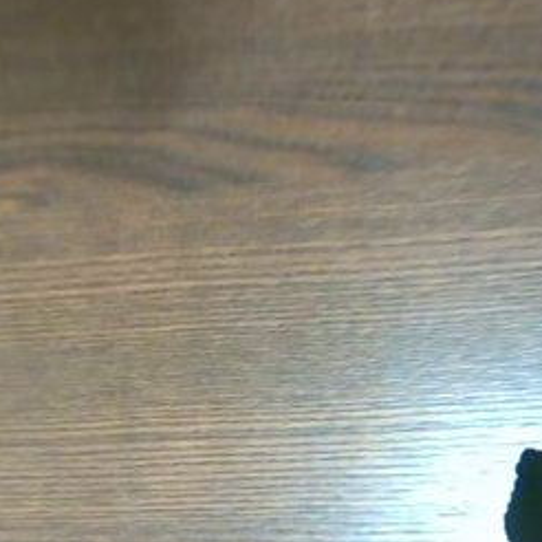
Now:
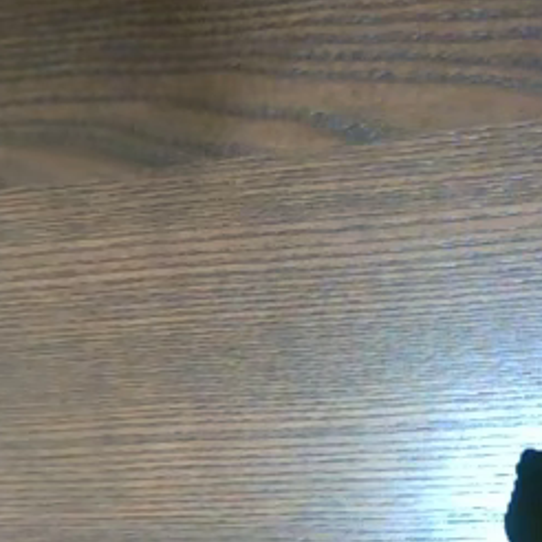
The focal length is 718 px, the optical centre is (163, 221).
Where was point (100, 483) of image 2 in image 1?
[121, 478]
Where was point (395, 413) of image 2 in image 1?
[391, 414]
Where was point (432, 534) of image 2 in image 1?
[423, 526]
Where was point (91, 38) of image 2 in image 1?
[128, 75]
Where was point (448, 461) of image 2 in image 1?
[437, 459]
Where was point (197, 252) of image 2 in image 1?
[217, 267]
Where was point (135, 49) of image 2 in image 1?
[167, 86]
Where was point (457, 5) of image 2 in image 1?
[448, 56]
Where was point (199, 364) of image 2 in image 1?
[216, 368]
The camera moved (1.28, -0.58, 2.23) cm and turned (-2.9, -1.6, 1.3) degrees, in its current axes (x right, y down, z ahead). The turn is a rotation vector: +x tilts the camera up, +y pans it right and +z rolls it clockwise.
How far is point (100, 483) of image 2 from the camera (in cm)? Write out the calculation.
Same point in image 1: (121, 478)
Lens distortion: small
Without the rotation = (121, 478) rotated by (2.9, 1.6, -1.3) degrees = (147, 438)
Shift in x = 147 - 100 = 47 px
Pixels from centre = 147 - 163 = -16 px
Depth = (focal length × move right - pixels from centre × move ahead) / shift = (718 × 1.28 - (-16) × 2.23) / 47 = (919.04 - (-35.68)) / 47 = 954.72 / 47 = 20.3 cm
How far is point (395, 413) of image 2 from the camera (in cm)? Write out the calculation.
Same point in image 1: (391, 414)
Lens distortion: small
Without the rotation = (391, 414) rotated by (2.9, 1.6, -1.3) degrees = (414, 372)
Shift in y = 372 - 413 = -41 px
Pixels from centre = 372 - 221 = 151 px
Depth = (focal length × move down - pixels from centre × move ahead) / shift = (718 × (-0.58) - 151 × 2.23) / (-41) = (-416.44 - 336.73) / (-41) = -753.17 / (-41) = 18.4 cm
